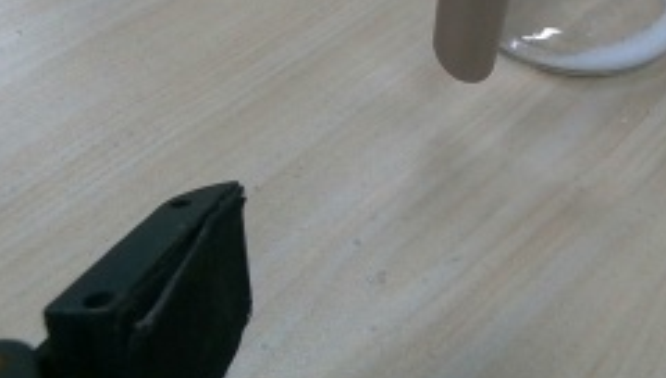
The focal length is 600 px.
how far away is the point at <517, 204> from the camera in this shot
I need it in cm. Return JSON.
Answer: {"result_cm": 16}
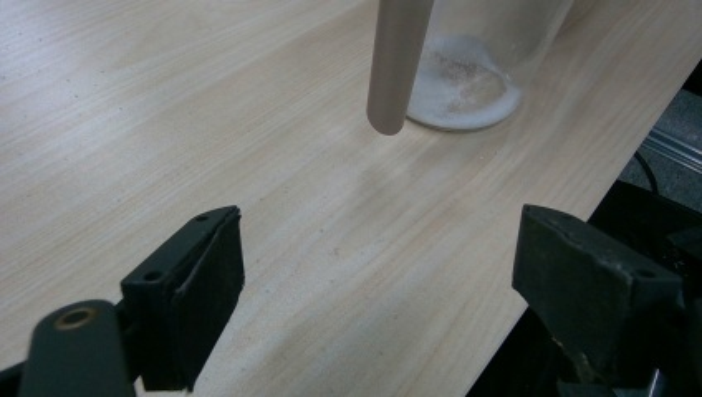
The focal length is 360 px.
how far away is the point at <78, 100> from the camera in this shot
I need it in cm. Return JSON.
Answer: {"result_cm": 20}
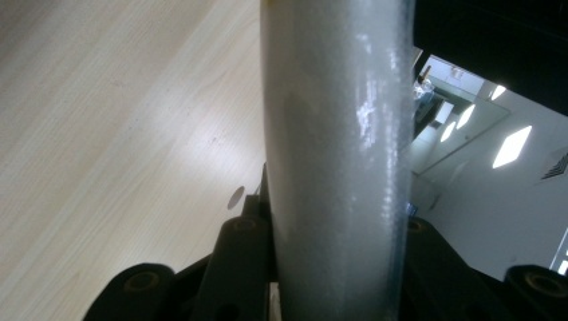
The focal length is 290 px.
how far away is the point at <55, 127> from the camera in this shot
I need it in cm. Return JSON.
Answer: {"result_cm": 18}
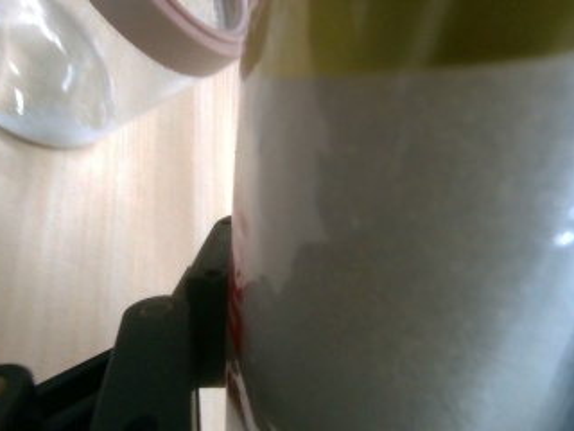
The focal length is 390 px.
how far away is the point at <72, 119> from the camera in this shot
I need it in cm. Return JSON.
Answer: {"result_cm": 16}
